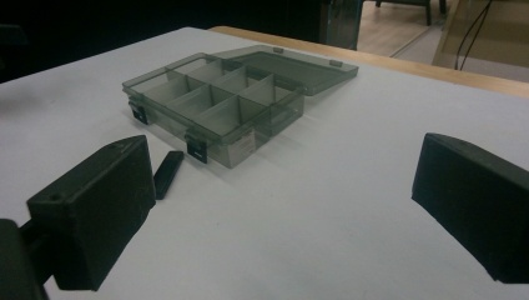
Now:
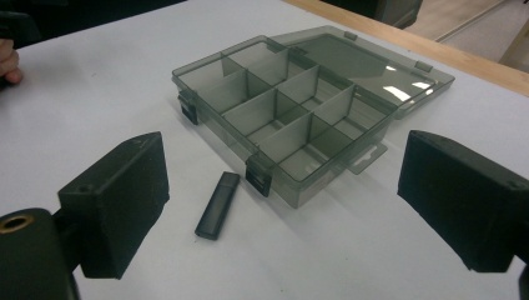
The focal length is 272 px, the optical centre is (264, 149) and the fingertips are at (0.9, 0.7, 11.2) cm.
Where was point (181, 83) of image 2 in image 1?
[130, 90]
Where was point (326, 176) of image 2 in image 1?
[251, 138]
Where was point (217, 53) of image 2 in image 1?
[162, 67]
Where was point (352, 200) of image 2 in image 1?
[277, 157]
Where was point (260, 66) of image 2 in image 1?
[198, 72]
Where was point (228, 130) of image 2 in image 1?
[168, 115]
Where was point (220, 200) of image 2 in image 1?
[166, 170]
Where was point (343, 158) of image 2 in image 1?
[262, 122]
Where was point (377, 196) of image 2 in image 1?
[297, 151]
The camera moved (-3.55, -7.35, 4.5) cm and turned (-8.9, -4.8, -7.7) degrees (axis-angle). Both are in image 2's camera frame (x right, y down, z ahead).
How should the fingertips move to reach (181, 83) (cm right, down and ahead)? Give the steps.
Match in image 1: (130, 90)
Lens distortion: small
With the camera's turn undone = (130, 90) rotated by (8.9, 4.8, 7.7) degrees = (163, 30)
Disparity in y = 30 − 83 = -53 px
Pixels from centre = 30 − 149 = -119 px
Depth = (focal length × move down − pixels from centre × move ahead) ÷ disparity = (272 × (-7.35) − (-119) × 4.5) ÷ (-53) = (-1999.2 − (-535.5)) ÷ (-53) = -1463.7 ÷ (-53) = 27.6 cm
Right of the camera = (x − centre x) × depth ÷ focal length = (181 − 264) × 27.6 ÷ 272 = -8.4 cm
Down from the camera = (y − centre y) × depth ÷ focal length = (83 − 149) × 27.6 ÷ 272 = -6.7 cm
Offset = (right, down, depth) − fingertips = (-8.4, -6.7, 27.6) − (0.9, 0.7, 11.2) = (-9.3, -7.4, 16.4) cm
Between the fingers? no
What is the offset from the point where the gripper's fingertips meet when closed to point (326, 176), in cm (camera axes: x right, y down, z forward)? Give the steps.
Match in image 1: (251, 138)
Lens distortion: small
With the camera's turn undone = (251, 138) rotated by (8.9, 4.8, 7.7) degrees = (278, 95)
Disparity in y = 95 − 176 = -81 px
Pixels from centre = 95 − 149 = -54 px
Depth = (focal length × move down − pixels from centre × move ahead) ÷ disparity = (272 × (-7.35) − (-54) × 4.5) ÷ (-81) = (-1999.2 − (-243)) ÷ (-81) = -1756.2 ÷ (-81) = 21.7 cm
Right of the camera = (x − centre x) × depth ÷ focal length = (326 − 264) × 21.7 ÷ 272 = 4.9 cm
Down from the camera = (y − centre y) × depth ÷ focal length = (176 − 149) × 21.7 ÷ 272 = 2.2 cm
Offset = (right, down, depth) − fingertips = (4.9, 2.2, 21.7) − (0.9, 0.7, 11.2) = (4.0, 1.5, 10.5) cm
Between the fingers? no
